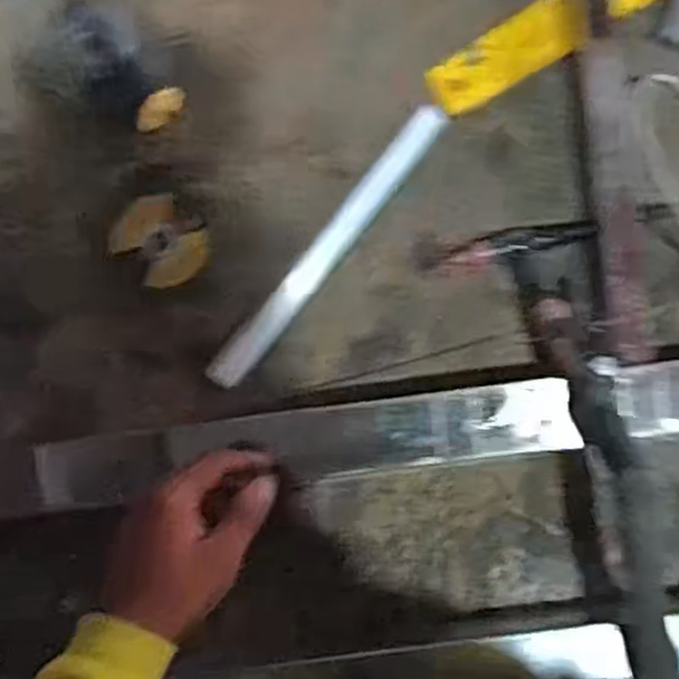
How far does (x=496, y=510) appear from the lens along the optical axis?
0.595m

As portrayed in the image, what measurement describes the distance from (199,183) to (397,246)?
6.18 inches

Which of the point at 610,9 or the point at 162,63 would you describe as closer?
the point at 610,9

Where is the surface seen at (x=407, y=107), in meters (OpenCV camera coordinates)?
(0.054, -0.170, 0.621)

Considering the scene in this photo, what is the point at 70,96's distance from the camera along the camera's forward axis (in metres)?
0.630

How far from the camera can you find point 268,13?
2.074 feet

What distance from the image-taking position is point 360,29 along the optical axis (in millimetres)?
623

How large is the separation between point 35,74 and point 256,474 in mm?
347

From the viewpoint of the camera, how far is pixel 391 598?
0.599 metres

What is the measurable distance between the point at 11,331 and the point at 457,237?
339 millimetres

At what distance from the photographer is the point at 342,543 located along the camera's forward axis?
60.8 centimetres

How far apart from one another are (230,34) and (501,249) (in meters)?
0.256

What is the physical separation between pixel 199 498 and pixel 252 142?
280 mm

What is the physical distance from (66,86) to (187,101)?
0.284ft

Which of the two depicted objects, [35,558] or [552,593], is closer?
[552,593]

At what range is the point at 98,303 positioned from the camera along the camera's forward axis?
0.631 meters

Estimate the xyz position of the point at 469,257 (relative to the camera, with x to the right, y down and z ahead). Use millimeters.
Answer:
(99, -59, 600)

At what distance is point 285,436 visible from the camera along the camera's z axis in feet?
2.009

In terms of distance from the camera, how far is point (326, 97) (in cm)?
62.7

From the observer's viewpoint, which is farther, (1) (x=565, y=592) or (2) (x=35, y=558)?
(2) (x=35, y=558)

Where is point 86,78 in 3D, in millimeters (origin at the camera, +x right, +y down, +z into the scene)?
(-180, -184, 629)
